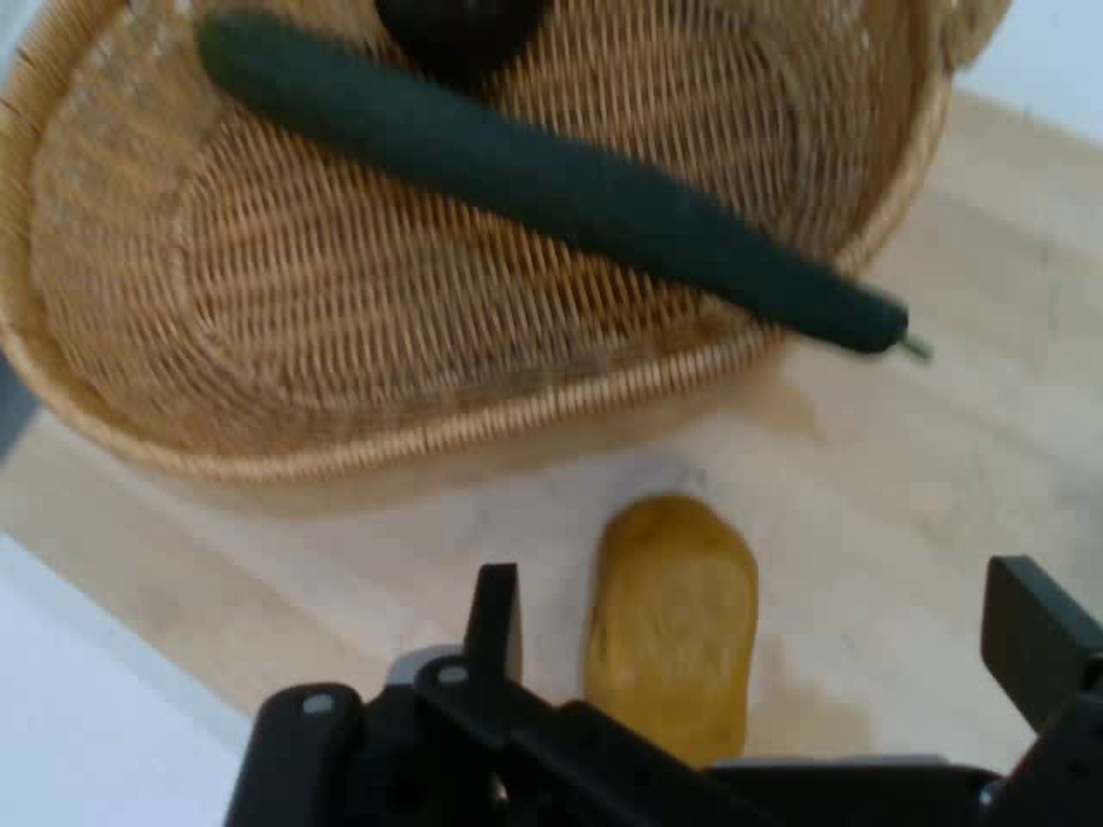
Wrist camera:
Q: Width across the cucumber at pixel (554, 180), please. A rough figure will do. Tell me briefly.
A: The cucumber at pixel (554, 180) is roughly 34 mm across.
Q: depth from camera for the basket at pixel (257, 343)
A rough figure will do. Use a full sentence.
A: The z-distance from the camera to the basket at pixel (257, 343) is 436 mm.
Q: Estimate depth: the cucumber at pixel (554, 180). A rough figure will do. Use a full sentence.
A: The camera depth at the cucumber at pixel (554, 180) is 353 mm.
